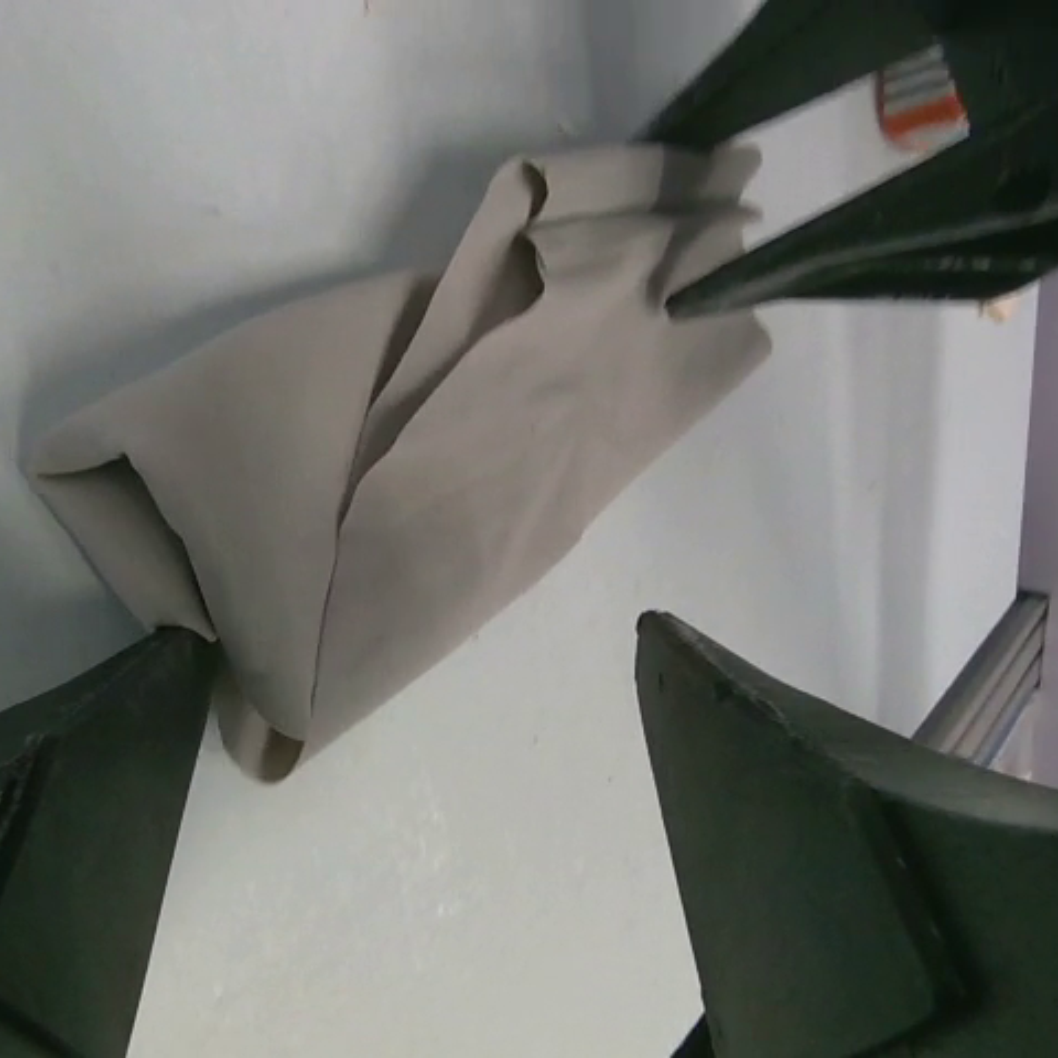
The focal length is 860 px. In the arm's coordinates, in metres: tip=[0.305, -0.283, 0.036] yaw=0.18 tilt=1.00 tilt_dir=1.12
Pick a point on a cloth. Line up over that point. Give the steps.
Cloth: at (325, 494)
Going straight down, the gripper lands at: (338, 618)
Gap right in the picture ~ -0.005 m
Gap up in the picture ~ 0.024 m
Picture right, in the arm's axes = (cos(yaw), sin(yaw)) = (cos(0.18), sin(0.18)) = (0.984, 0.179)
Picture up, in the arm's axes = (-sin(yaw), cos(yaw)) = (-0.179, 0.984)
Move = gap right * picture right + gap up * picture up = -0.005 * (0.984, 0.179) + 0.024 * (-0.179, 0.984) = (-0.009, 0.023) m
Goal = tip + move = (0.305, -0.283) + (-0.009, 0.023) = (0.296, -0.260) m
Distance to move = sqrt((-0.009)**2 + 0.023**2) = 0.025 m
Already lined up (within 0.02 m)? 0.025 >= 0.02, so no
